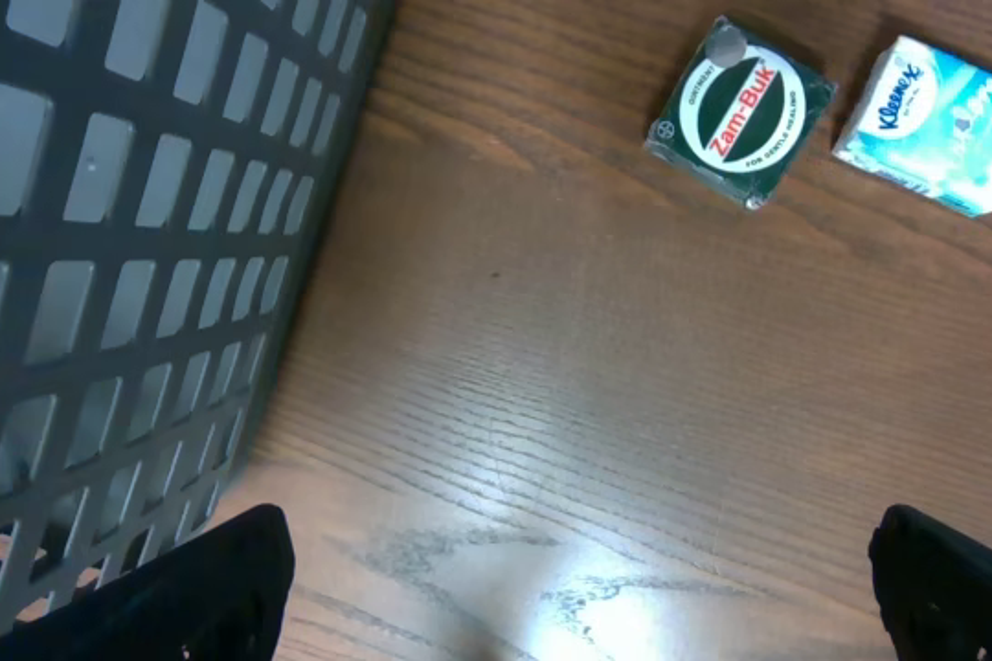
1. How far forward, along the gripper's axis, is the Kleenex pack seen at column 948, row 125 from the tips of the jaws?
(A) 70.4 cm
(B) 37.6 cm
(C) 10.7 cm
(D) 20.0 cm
D
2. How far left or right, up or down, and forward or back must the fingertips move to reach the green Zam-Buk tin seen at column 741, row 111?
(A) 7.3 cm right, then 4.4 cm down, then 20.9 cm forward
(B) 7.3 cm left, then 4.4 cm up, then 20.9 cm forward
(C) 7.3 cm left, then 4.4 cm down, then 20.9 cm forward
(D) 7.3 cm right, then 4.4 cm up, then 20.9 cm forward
D
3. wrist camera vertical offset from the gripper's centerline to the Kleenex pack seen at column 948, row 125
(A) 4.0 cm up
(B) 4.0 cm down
A
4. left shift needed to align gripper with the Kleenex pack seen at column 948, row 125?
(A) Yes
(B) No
B
